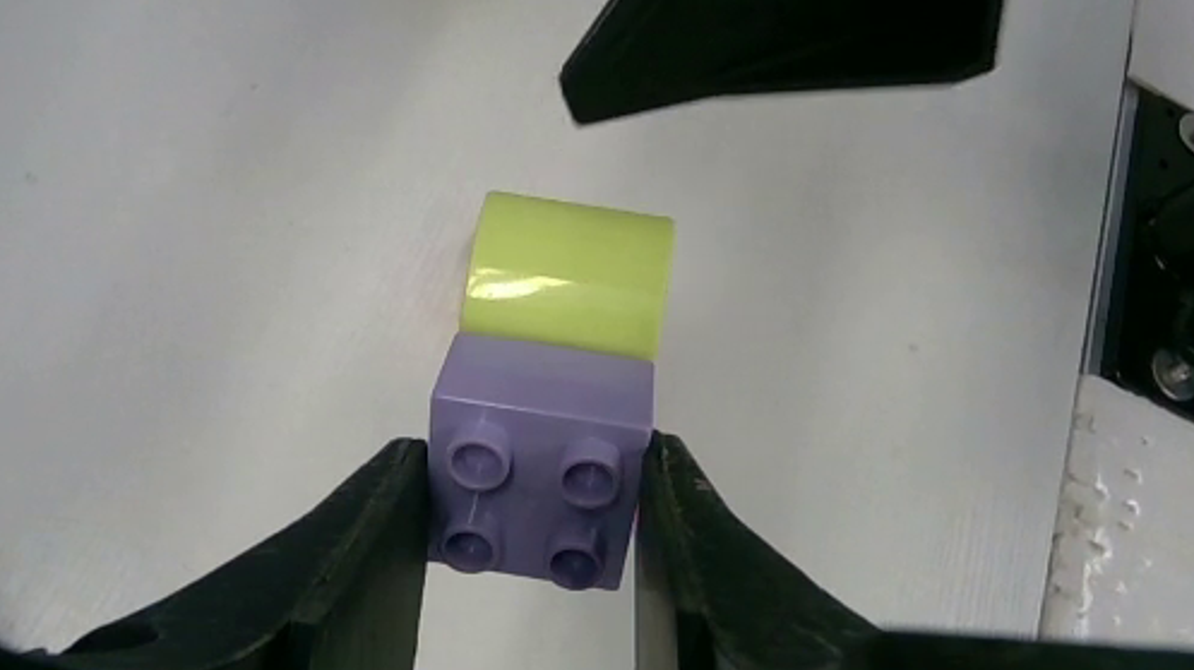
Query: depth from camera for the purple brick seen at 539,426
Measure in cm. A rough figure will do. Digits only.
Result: 13
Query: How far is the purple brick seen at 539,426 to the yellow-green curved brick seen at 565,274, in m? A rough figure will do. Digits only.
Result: 0.03
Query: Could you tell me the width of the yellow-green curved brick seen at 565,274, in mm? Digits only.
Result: 31
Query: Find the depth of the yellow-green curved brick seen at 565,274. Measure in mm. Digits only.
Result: 147
